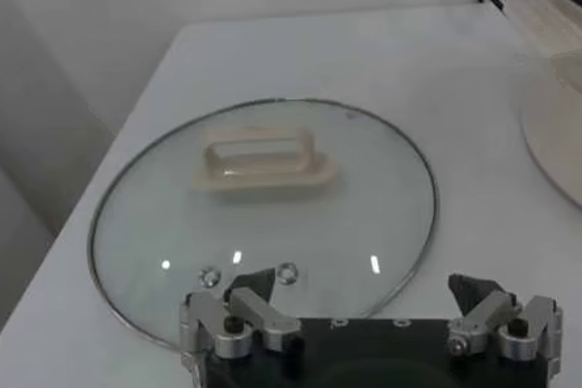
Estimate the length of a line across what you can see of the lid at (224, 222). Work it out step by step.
Actual span ≈ 26.9 cm
Opposite edges: (89, 246), (435, 187)
Span in pixels = sqrt((435 - 89)^2 + (246 - 187)^2) = 351 px
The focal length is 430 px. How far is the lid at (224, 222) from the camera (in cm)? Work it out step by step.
Depth = focal length * actual span / span in pixels = 430 * 26.9 / 351 = 33.0 cm
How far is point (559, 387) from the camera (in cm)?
23.5
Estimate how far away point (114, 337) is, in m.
0.271
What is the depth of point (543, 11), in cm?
28.6
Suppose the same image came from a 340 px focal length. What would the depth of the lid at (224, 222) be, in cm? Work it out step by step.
Depth = focal length * actual span / span in pixels = 340 * 26.9 / 351 = 26.1 cm
